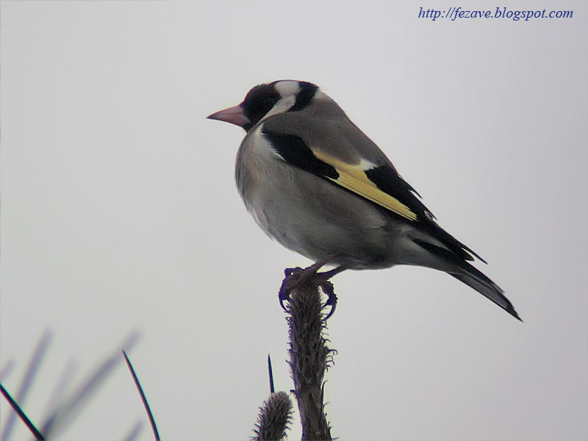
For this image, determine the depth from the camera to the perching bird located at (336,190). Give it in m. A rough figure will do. It's roughly 0.33 m from the lens.
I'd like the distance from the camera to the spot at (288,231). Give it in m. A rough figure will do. The spot at (288,231) sits about 0.33 m away.
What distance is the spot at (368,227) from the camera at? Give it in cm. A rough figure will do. The depth is 32 cm.
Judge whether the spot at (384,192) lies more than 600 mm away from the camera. No
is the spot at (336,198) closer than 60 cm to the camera Yes
